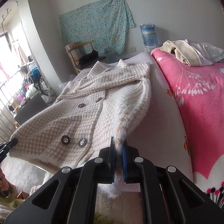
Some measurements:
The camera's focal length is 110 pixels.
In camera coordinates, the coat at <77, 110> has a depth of 32.9 cm.
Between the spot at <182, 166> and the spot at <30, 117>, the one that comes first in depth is the spot at <182, 166>.
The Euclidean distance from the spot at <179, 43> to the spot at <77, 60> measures 147.2 cm.
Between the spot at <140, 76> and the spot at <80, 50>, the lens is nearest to the spot at <140, 76>.
